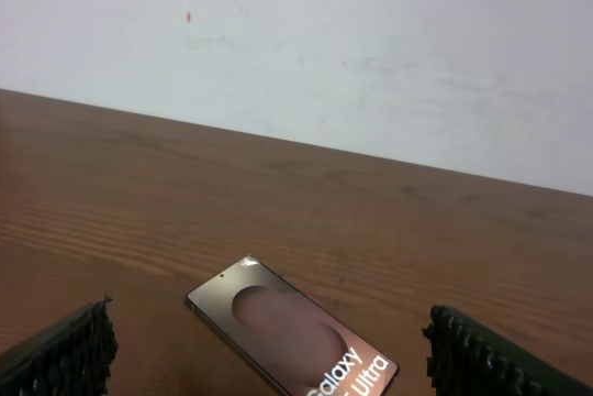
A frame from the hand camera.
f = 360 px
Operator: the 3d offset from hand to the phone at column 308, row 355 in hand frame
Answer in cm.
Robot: Right by 2.2cm, down by 15.8cm, forward by 12.4cm
